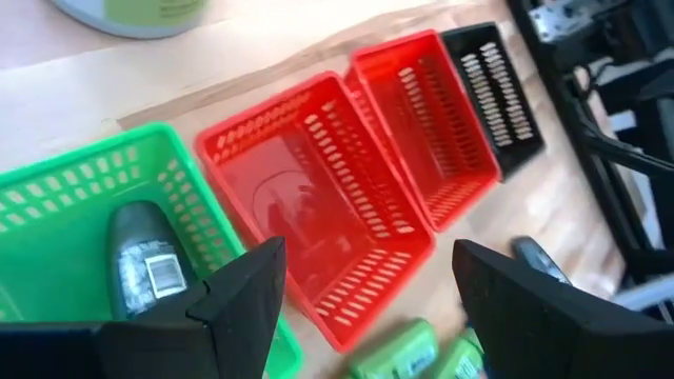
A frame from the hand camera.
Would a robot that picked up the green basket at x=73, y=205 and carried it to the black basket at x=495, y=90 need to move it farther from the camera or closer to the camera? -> Farther
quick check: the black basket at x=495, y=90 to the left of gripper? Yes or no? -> No
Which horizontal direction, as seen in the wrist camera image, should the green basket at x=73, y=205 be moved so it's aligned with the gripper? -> Right
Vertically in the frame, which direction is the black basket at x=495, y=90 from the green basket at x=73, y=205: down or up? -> Up
